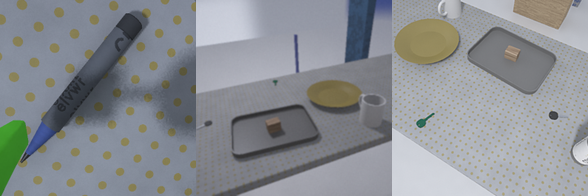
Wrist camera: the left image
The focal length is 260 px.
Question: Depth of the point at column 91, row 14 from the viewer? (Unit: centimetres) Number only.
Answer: 19.4

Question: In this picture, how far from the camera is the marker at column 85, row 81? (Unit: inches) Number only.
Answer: 7.2

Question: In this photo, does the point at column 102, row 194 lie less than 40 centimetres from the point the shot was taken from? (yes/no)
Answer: yes

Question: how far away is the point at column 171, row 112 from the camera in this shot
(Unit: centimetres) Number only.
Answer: 20.6

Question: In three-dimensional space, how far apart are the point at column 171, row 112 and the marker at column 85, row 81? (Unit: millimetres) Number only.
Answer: 75

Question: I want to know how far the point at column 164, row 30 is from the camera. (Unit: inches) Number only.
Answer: 7.9

